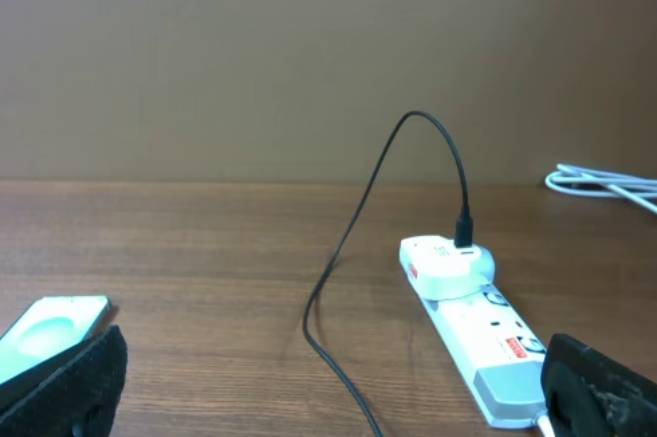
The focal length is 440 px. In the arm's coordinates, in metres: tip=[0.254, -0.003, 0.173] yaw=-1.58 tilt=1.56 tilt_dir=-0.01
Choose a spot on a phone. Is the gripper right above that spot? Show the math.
Phone: at (58, 322)
Going straight down, the gripper lands: below the image
Gap right in the image ≈ -0.232 m
Gap up in the image ≈ 0.208 m
Image right, in the arm's axes = (cos(yaw), sin(yaw)) = (cos(-1.58), sin(-1.58)) = (-0.009, -1.000)
Image up, in the arm's axes = (-sin(yaw), cos(yaw)) = (1.000, -0.009)
Move = gap right × image right + gap up × image up = -0.232 × (-0.009, -1.000) + 0.208 × (1.000, -0.009) = (0.210, 0.230) m
Goal = tip + move = (0.254, -0.003) + (0.210, 0.230) = (0.464, 0.227) m
Length of the move = √(0.210² + 0.230²) = 0.311 m
Lined up (within 0.02 m)? 0.311 ≥ 0.02, so no
